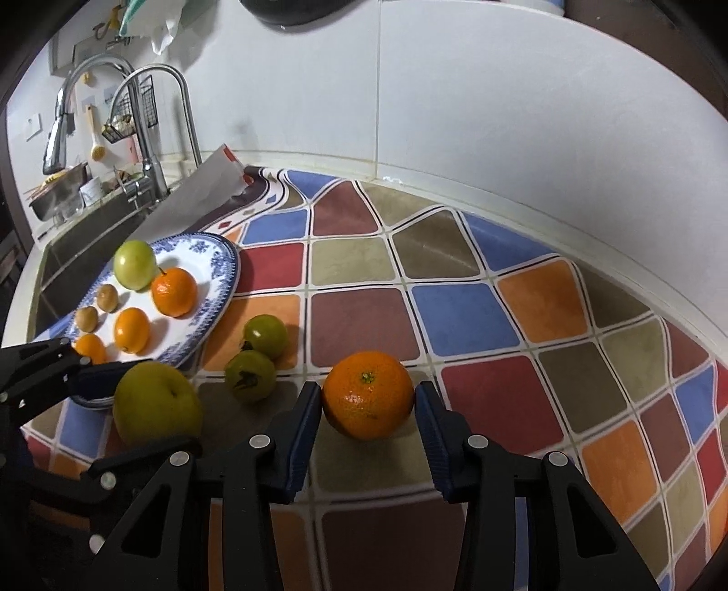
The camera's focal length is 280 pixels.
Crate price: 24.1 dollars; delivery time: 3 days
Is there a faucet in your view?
Yes, there is.
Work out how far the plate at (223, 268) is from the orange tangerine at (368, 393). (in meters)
0.182 m.
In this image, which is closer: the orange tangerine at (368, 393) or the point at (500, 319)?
The orange tangerine.
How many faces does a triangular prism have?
A triangular prism has five faces.
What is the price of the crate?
24.1 dollars
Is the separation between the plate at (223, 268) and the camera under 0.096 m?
No.
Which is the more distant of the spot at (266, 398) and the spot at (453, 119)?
The spot at (453, 119).
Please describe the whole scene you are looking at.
I'm looking at a kitchen counter with a colourful tile pattern, and an orange fruit sits between my black gripper fingers. Two small green fruits lie nearby, and to the left is a blue and white plate holding several fruits. Behind the plate are a sink and faucet, with a white wall along the back.
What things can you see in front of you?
I can see orange and green fruits, a blue and white plate, a sink with a faucet, a tiled-pattern counter and black gripper fingers.
